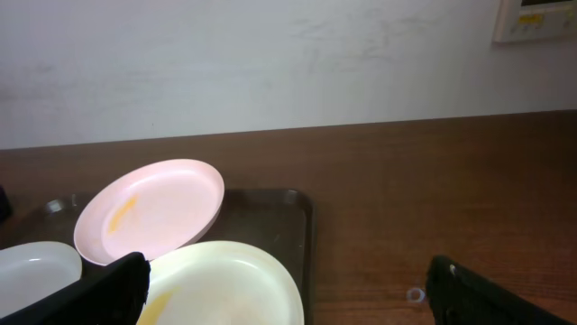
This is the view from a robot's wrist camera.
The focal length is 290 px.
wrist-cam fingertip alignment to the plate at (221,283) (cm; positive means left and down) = (6, 16)
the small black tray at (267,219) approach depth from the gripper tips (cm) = 23
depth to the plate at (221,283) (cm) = 28
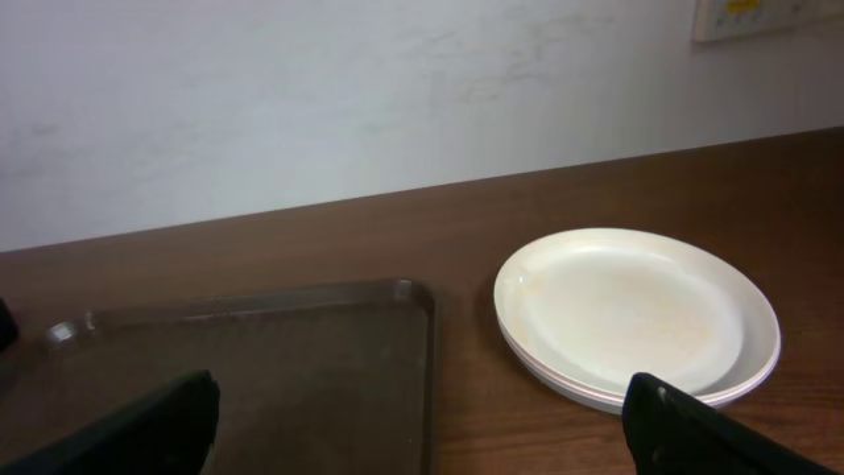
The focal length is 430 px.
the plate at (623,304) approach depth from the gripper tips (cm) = 21
